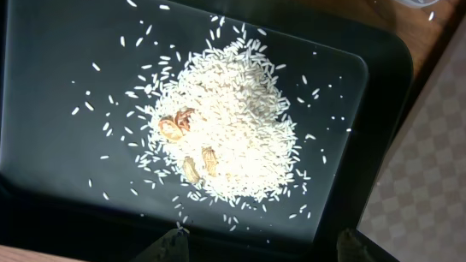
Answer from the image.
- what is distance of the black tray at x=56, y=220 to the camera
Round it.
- It's roughly 0.20 metres from the lens.
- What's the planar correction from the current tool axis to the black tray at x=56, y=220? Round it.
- The gripper should go 0.15 metres to the left and 0.07 metres down.
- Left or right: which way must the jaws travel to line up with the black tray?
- Left, that's it.
